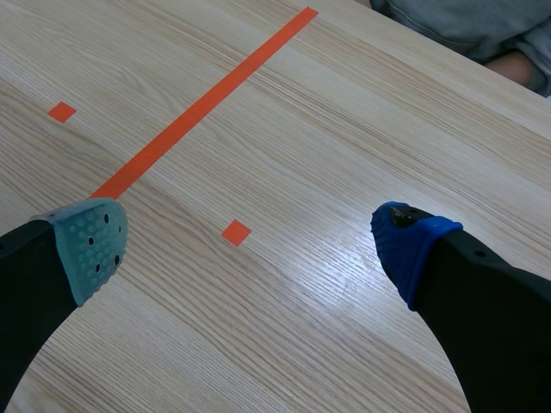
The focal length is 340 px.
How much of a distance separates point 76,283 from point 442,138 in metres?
0.399

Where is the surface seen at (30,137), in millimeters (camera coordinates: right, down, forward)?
(-242, -65, 321)

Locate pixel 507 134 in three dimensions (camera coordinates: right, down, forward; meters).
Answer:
(0.277, -0.086, 0.406)

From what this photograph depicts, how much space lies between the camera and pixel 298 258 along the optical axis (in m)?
0.302

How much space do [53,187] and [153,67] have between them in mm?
173

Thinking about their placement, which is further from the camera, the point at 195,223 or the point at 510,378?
the point at 195,223

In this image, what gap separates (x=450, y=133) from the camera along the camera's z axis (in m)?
0.395

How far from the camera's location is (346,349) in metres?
0.271

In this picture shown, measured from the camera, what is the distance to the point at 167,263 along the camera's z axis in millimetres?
284

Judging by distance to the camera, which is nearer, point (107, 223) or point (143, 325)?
point (107, 223)

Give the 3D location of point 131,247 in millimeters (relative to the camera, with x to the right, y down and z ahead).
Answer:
(-128, 36, 286)

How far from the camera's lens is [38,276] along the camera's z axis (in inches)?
3.03

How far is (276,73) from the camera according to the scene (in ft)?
1.321

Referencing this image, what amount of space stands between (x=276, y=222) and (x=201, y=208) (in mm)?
71

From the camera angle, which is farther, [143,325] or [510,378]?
[143,325]

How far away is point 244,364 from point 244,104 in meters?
0.262

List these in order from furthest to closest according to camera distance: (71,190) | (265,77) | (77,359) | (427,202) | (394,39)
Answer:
(394,39), (265,77), (427,202), (71,190), (77,359)

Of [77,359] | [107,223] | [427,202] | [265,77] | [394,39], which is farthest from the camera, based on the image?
[394,39]

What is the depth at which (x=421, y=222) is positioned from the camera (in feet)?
0.312

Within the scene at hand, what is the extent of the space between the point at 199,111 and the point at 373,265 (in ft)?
0.783

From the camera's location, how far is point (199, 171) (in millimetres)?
328

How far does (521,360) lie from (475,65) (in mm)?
500

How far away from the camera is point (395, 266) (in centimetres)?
10.7
